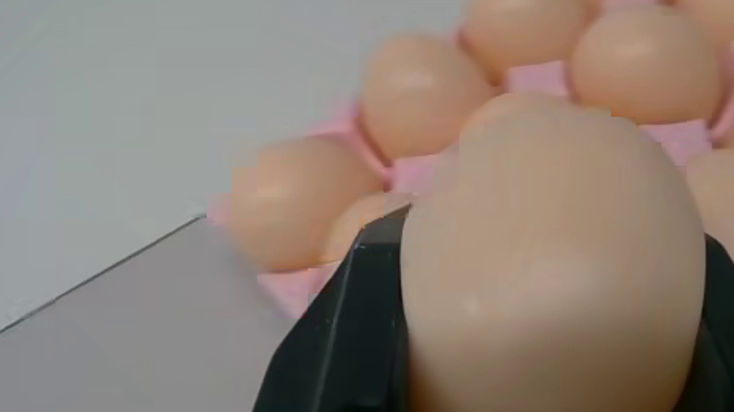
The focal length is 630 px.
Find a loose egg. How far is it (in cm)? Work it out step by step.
Location: (553, 292)
Opposite edges: (405, 303), (704, 278)
Size in the image = sqrt((704 - 405)^2 + (303 - 278)^2) = 300 px
Real size ≈ 3.3 cm
Distance = focal length * real size / size in the image = 630 * 3.3 / 300 = 6.9 cm
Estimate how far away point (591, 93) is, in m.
0.167
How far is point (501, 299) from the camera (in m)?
0.064
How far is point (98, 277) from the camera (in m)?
0.200
